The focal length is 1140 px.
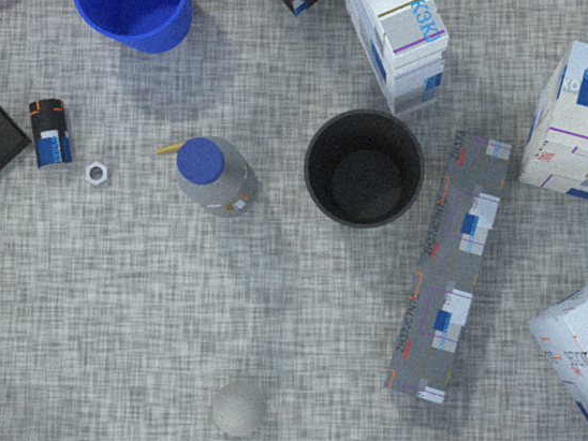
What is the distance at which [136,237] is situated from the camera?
2.904 feet

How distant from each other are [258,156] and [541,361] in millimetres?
266

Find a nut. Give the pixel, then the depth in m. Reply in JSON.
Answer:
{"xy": [92, 168], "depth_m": 0.889}

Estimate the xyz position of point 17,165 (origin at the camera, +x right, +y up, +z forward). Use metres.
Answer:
(-0.215, 0.043, 0.900)

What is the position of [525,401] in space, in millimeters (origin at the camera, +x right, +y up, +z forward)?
(173, -136, 846)

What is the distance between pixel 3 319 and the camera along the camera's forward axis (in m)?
0.887

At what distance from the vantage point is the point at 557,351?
2.544ft

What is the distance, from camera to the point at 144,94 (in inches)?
35.33

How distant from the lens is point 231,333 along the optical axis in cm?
87.1

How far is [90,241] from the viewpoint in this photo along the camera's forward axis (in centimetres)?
88.8

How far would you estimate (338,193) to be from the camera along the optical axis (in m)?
0.871

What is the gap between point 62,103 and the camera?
0.888m
